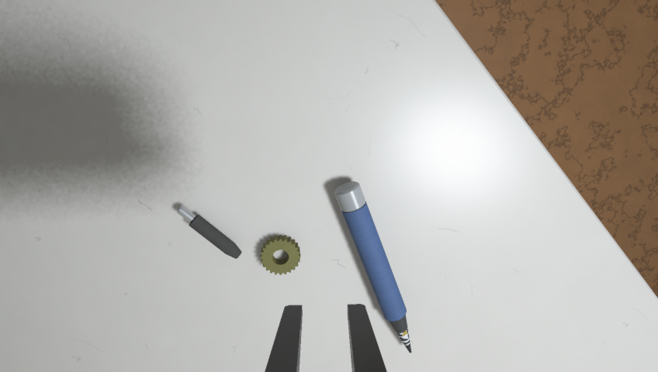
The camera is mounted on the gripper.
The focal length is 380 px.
<question>how far in front of the tool tip is the marker, along the approach
Answer in m. Answer in a sentence.</question>
<answer>It's 0.102 metres.</answer>
<question>Where does the marker sit laterally compared with the fingertips in m? Answer in a sentence.</question>
<answer>It comes to 0.031 metres right.</answer>
<question>Gripper aimed at the plug, within 0.036 metres? Write 1 for yes and 0 for no.</question>
<answer>0</answer>
<question>What is the forward (approach-axis) distance from the jaw tips to the plug in m? Tell me briefly.</question>
<answer>Roughly 0.102 metres.</answer>
<question>hand lined up w/ the gear to within 0.02 metres? Write 1 for yes and 0 for no.</question>
<answer>0</answer>
<question>Is pixel (119, 123) sitting left or right of the fingertips? Tell me briefly.</question>
<answer>Left, judging by the image.</answer>
<question>How far do you have to raise or lower the gripper, in its own frame, to point straight at pixel (21, 37) in m? Tell me briefly.</question>
<answer>Around 0.080 metres up, I think.</answer>
